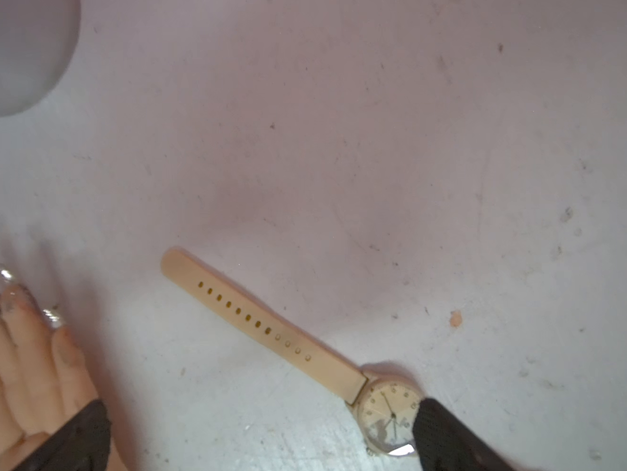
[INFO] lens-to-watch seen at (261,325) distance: 0.153m.
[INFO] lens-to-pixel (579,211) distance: 0.158m.
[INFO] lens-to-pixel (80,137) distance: 0.153m.
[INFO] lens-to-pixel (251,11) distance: 0.156m.
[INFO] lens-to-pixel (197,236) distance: 0.153m.
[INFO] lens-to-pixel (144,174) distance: 0.153m.
